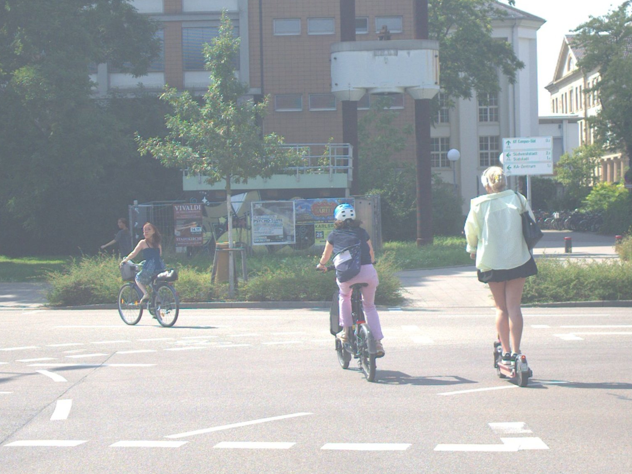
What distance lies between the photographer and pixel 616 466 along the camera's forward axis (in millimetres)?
8220

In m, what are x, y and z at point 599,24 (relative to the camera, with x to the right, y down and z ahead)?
(13.32, -9.91, 66.97)

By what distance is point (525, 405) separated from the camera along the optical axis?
10.9m

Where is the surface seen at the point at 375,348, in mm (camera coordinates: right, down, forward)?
(537, 994, 12784)

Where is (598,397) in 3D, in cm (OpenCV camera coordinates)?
(221, 125, 1115)

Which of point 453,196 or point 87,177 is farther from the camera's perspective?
point 453,196

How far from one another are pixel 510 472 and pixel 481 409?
9.40 ft

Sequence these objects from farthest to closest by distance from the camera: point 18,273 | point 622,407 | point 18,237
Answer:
point 18,237, point 18,273, point 622,407

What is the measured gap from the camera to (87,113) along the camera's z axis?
44771mm

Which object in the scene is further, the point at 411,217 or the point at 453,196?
the point at 453,196

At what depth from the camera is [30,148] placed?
42089mm

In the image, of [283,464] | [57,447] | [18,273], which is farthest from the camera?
[18,273]

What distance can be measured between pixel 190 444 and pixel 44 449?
93 centimetres

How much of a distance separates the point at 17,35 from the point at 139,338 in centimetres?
3547

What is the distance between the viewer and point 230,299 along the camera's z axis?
29811 mm

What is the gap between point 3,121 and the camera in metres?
46.7

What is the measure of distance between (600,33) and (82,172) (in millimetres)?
29883

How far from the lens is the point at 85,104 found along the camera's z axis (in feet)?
143

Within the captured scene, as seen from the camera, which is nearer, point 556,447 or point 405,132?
point 556,447

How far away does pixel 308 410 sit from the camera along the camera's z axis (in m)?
10.9

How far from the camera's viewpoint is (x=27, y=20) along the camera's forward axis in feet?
141

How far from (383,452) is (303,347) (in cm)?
904

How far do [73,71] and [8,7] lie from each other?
9.01m
